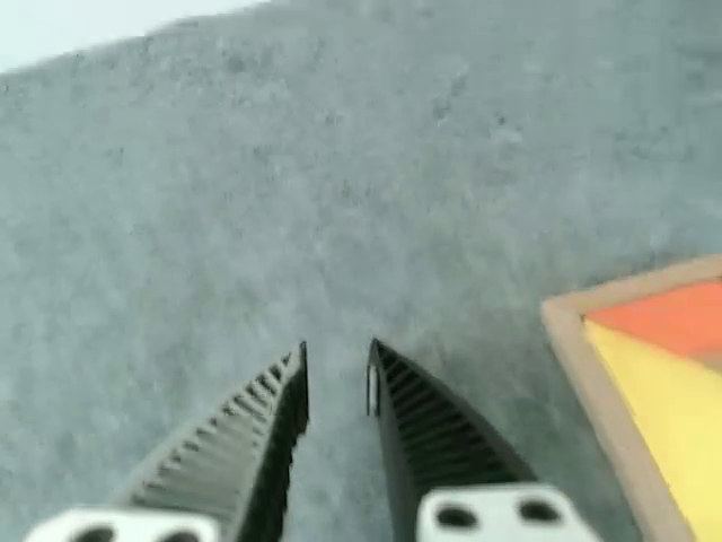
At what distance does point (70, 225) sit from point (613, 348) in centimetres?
22.6

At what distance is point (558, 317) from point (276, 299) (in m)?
0.101

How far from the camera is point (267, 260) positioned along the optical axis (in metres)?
0.210

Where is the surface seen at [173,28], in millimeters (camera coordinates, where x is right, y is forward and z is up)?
(-107, 315, 144)

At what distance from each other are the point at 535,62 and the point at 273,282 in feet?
0.516

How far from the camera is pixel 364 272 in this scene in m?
0.200

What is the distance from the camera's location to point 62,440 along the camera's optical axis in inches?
7.07

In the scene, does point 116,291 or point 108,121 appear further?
point 108,121

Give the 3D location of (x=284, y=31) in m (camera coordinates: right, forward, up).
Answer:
(-0.037, 0.295, 0.134)

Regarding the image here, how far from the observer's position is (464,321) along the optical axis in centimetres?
18.1

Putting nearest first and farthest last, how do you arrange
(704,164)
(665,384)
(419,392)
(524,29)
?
(419,392) < (665,384) < (704,164) < (524,29)

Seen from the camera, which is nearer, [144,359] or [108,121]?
[144,359]

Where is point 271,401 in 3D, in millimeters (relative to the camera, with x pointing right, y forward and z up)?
(-16, 104, -28)

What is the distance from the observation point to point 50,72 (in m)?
0.313

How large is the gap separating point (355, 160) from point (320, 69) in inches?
2.80

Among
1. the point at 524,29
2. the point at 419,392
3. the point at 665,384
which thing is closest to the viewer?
the point at 419,392

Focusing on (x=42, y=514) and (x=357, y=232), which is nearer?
(x=42, y=514)

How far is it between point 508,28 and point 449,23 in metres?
0.031

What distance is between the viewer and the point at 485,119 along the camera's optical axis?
225mm

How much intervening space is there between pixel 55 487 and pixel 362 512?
0.103 meters

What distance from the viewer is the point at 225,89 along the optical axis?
27.4cm

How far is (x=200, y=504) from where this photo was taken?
77 mm

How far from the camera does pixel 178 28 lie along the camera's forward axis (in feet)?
1.029
